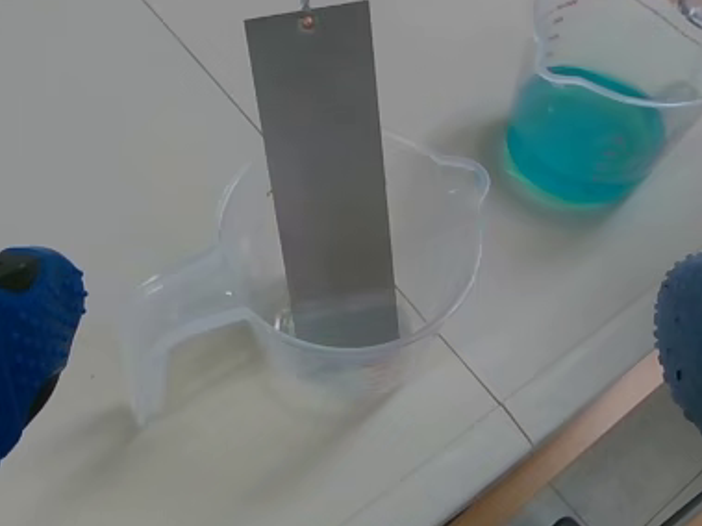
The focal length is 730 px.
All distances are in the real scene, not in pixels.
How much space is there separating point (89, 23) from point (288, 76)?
0.705 feet

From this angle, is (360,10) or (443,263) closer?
(360,10)

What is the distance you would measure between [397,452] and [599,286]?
5.16 inches

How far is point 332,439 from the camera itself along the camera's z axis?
30.9 centimetres

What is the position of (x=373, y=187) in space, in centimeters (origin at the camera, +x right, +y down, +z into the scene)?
(0.8, -3.0, 29.2)

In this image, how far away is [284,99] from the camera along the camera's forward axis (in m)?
0.266

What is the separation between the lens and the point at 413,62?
423 millimetres

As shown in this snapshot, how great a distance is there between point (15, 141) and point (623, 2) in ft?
1.043

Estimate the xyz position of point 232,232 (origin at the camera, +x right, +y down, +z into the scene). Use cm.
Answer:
(-5.6, -1.4, 34.2)

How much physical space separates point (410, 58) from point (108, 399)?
25.3cm

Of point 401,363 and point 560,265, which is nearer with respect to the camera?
point 401,363

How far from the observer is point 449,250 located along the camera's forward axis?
36.1cm

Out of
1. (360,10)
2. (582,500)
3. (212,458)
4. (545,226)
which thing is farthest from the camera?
(582,500)

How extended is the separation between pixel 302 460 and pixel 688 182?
0.826 feet

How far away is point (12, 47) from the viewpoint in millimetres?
403

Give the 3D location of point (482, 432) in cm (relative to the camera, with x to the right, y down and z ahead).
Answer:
(5.6, 7.3, 31.6)

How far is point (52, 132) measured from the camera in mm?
376

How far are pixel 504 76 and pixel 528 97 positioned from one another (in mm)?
78

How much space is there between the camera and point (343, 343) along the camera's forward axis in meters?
0.328

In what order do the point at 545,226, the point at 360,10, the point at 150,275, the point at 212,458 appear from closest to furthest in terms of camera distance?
the point at 360,10 → the point at 212,458 → the point at 150,275 → the point at 545,226

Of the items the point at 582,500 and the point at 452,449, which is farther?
the point at 582,500

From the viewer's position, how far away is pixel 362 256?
0.999 ft

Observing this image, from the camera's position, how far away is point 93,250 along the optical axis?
13.50 inches
